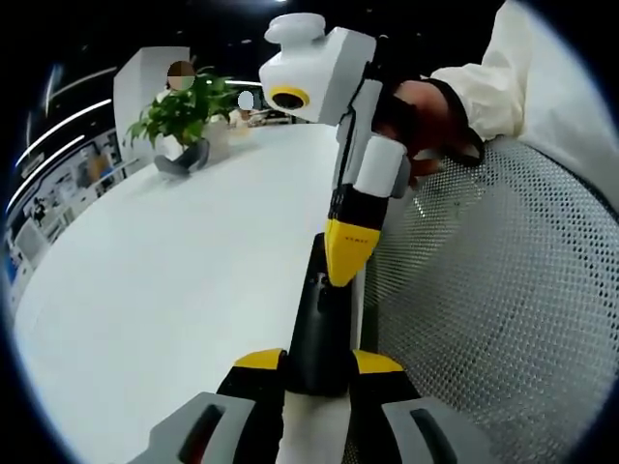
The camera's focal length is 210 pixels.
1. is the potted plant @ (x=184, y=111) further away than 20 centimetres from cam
Yes
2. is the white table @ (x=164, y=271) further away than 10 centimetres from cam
Yes
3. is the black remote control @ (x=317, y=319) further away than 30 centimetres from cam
No
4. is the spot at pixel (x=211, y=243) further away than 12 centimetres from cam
Yes
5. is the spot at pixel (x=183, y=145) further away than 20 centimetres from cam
Yes
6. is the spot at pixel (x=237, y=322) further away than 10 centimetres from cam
Yes
